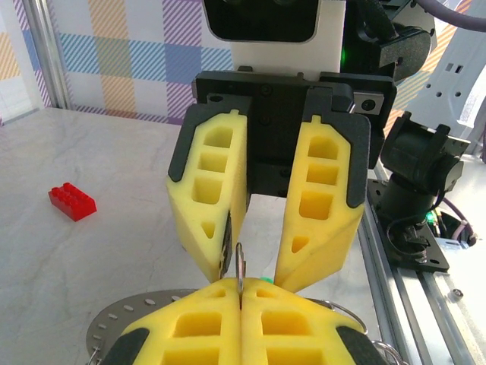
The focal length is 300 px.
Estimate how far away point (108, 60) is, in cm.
72.8
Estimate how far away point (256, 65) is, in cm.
14.4
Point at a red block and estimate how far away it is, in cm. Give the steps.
Position in the image: (68, 198)
Edge pixels: (64, 212), (80, 191)
Size in the image = √((80 − 64)² + (212 − 191)²) = 26 px
Actual size ≈ 3.4 cm
Depth = focal length × actual size ÷ size in the image = 300 × 3.4 ÷ 26 = 39.2 cm
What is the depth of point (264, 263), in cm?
35.4
